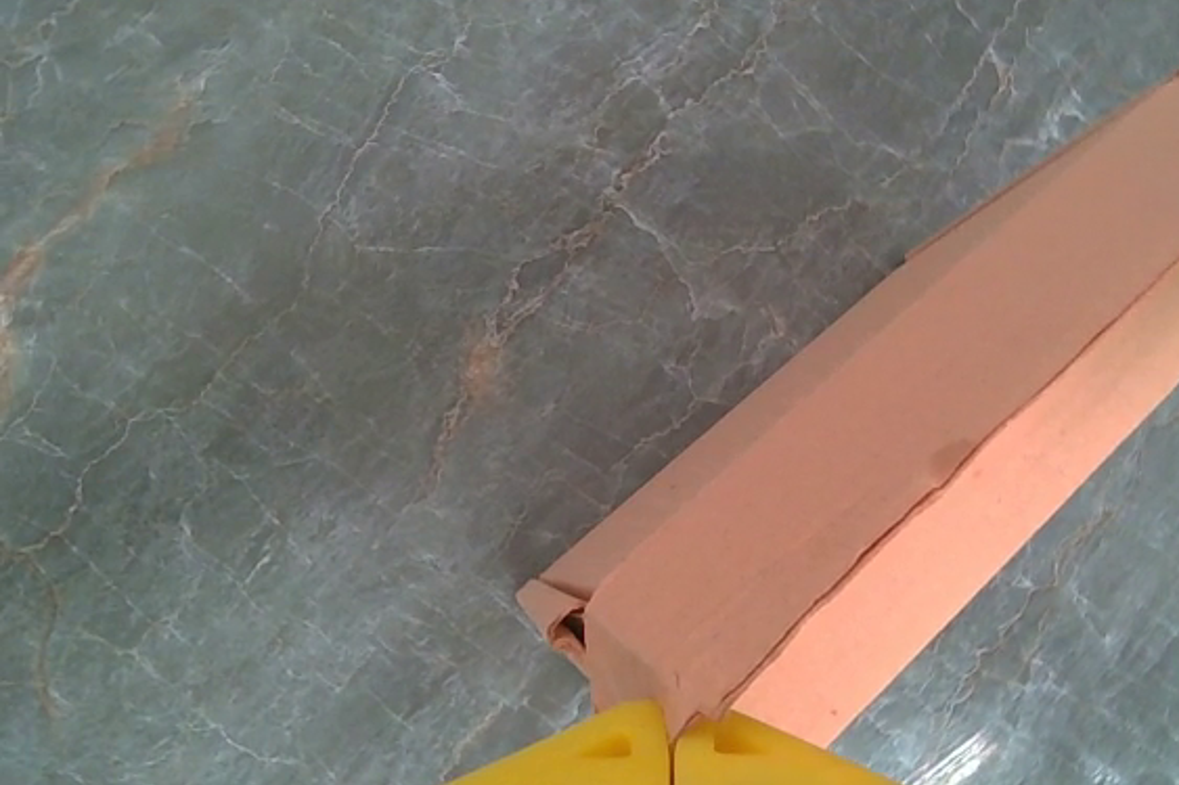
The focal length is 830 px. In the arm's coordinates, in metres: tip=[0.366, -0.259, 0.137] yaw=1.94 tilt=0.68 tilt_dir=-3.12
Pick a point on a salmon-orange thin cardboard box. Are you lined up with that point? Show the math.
Salmon-orange thin cardboard box: pixel (803, 551)
Spot straight below the gripper: (553, 661)
Error right in the image ~ 0.014 m
Error up in the image ~ 0.022 m
Image right, in the arm's axes = (cos(yaw), sin(yaw)) = (cos(1.94), sin(1.94)) = (-0.361, 0.933)
Image up, in the arm's axes = (-sin(yaw), cos(yaw)) = (-0.933, -0.361)
Move = error right * image right + error up * image up = 0.014 * (-0.361, 0.933) + 0.022 * (-0.933, -0.361) = (-0.026, 0.005) m
New position = tip + move = (0.366, -0.259) + (-0.026, 0.005) = (0.340, -0.254) m
Length of the move = sqrt((-0.026)**2 + 0.005**2) = 0.026 m
Lined up (within 0.02 m)? 0.026 >= 0.02, so no
